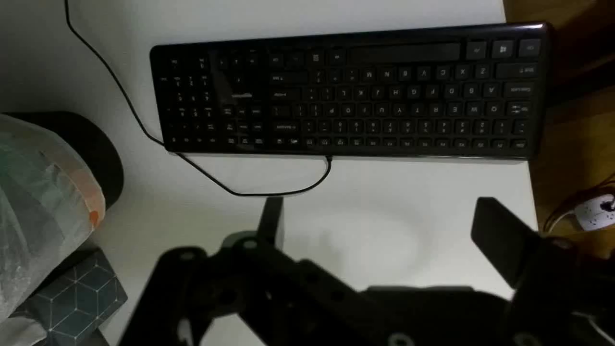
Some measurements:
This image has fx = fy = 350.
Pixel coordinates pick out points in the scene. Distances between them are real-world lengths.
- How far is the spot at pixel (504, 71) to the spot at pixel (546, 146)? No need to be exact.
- 91 centimeters
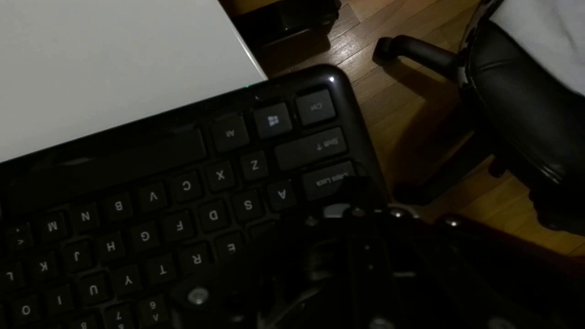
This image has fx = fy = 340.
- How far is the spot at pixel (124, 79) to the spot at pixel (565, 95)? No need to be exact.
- 53 centimeters
